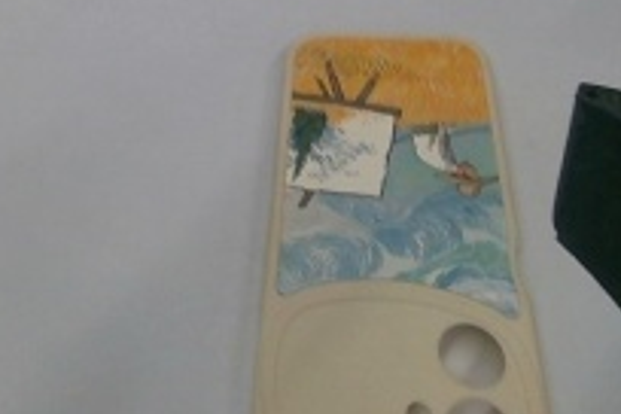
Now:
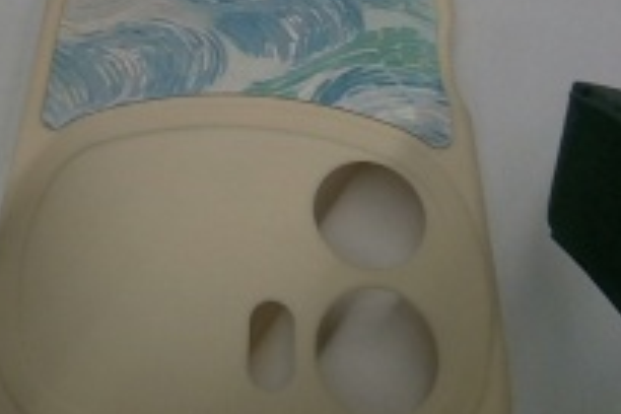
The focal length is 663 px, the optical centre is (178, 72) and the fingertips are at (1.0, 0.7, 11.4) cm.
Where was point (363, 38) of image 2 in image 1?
[463, 247]
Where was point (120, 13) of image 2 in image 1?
[316, 226]
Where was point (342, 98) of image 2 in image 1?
[452, 285]
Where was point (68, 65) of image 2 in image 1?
[288, 257]
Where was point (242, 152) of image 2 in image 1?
[395, 315]
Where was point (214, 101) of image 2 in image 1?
[376, 283]
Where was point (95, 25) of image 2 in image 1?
[302, 233]
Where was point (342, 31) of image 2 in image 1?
[450, 243]
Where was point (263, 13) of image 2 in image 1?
[402, 229]
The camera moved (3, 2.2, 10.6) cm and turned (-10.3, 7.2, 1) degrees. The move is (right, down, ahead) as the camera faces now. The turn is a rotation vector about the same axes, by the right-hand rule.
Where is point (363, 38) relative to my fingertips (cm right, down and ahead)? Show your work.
Match in image 1: (463, 247)
Lens distortion: small
With the camera's turn undone = (463, 247) rotated by (10.3, -7.2, -1) degrees = (364, 115)
Disparity in y = 115 - 38 = 77 px
Pixels from centre = 115 - 72 = 43 px
Depth = (focal length * move down - pixels from centre * move ahead) / disparity = (663 * 2.2 - 43 * 10.6) / 77 = (1458.6 - 455.8) / 77 = 1002.8 / 77 = 13.0 cm
Right of the camera = (x - centre x) * depth / focal length = (363 - 178) * 13.0 / 663 = 3.6 cm
Down from the camera = (y - centre y) * depth / focal length = (38 - 72) * 13.0 / 663 = -0.7 cm
Offset = (right, down, depth) - fingertips = (3.6, -0.7, 13.0) - (1.0, 0.7, 11.4) = (2.6, -1.4, 1.6) cm
Between the fingers? no
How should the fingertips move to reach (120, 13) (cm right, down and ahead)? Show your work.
Match in image 1: (316, 226)
Lens distortion: small
With the camera's turn undone = (316, 226) rotated by (10.3, -7.2, -1) degrees = (230, 101)
Disparity in x = 230 - 120 = 110 px
Pixels from centre = 230 - 178 = 52 px
Depth = (focal length * move right - pixels from centre * move ahead) / disparity = (663 * 3 - 52 * 10.6) / 110 = (1989 - 551.2) / 110 = 1437.8 / 110 = 13.1 cm
Right of the camera = (x - centre x) * depth / focal length = (120 - 178) * 13.1 / 663 = -1.1 cm
Down from the camera = (y - centre y) * depth / focal length = (13 - 72) * 13.1 / 663 = -1.2 cm
Offset = (right, down, depth) - fingertips = (-1.1, -1.2, 13.1) - (1.0, 0.7, 11.4) = (-2.1, -1.9, 1.7) cm
Between the fingers? no
